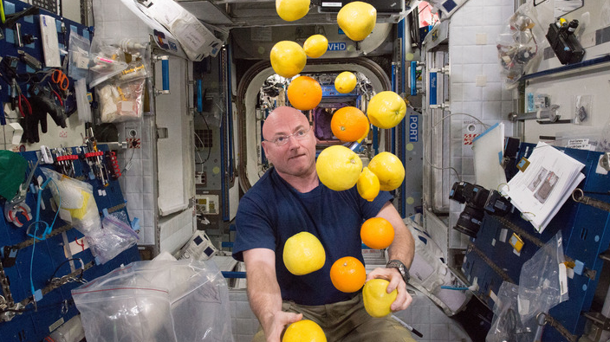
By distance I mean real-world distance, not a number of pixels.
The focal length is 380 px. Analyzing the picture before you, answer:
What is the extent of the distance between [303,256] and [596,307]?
5.57 ft

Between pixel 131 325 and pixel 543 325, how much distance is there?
2454 mm

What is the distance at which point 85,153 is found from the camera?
3098 millimetres

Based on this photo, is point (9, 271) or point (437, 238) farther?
point (437, 238)

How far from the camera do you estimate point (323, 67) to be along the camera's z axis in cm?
631

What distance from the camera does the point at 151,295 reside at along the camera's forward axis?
2.44m

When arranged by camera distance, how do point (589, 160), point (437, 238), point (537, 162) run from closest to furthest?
point (589, 160) → point (537, 162) → point (437, 238)

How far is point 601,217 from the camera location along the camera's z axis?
204 centimetres

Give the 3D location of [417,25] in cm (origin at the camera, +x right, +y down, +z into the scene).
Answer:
(138, -180, 475)

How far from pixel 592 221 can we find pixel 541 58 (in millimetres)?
1496

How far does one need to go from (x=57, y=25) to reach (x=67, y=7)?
405 mm

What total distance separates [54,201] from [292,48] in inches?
87.9

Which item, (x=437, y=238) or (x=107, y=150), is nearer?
(x=107, y=150)

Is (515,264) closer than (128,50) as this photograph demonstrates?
Yes

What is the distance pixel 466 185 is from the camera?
325 cm

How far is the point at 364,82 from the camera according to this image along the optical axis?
10.8 m

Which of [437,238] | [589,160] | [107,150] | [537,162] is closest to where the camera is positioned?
[589,160]

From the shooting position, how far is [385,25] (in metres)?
5.63

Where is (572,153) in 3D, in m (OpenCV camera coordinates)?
(1.61, -0.10, 2.36)

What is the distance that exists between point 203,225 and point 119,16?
3.30 m

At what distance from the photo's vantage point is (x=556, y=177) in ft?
7.66

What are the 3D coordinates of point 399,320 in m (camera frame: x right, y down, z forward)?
(0.48, 0.77, 2.00)

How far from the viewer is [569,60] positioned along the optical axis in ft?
8.49
